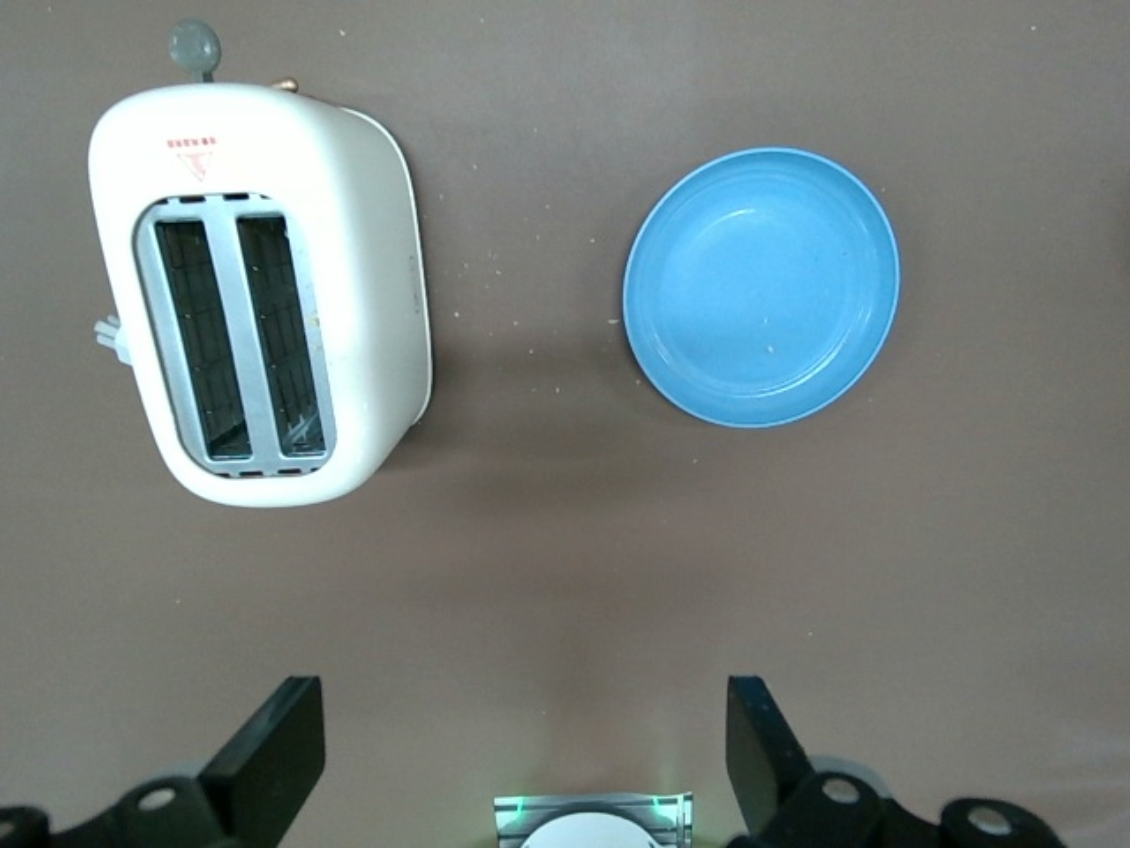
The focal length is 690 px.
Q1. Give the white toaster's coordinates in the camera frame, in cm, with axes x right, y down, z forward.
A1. (-16.7, -7.6, 37.4)

